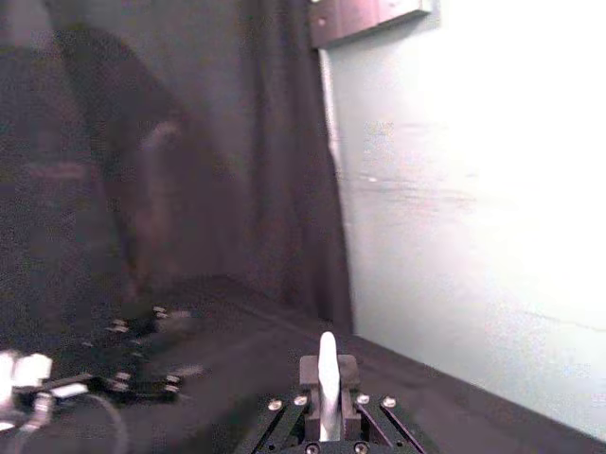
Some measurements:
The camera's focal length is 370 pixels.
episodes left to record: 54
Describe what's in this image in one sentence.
A wrist camera view over a dark-covered surface with a black curtain behind it, a pale wall on the right, a gripper with a white tip at the bottom and blurry black and white hardware at the lower left.
Guess how far point (347, 350) is from the lens. In inches, please. Format: JSON
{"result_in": 20.1}
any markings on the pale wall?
Yes, there are faint, roughly horizontal dark streaks on it.
What distance separates point (148, 396) from the camera? In inches, please. Format: JSON
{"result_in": 13.1}
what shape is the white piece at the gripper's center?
It's long and narrow with a rounded, tapered top.
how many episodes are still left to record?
54 episodes
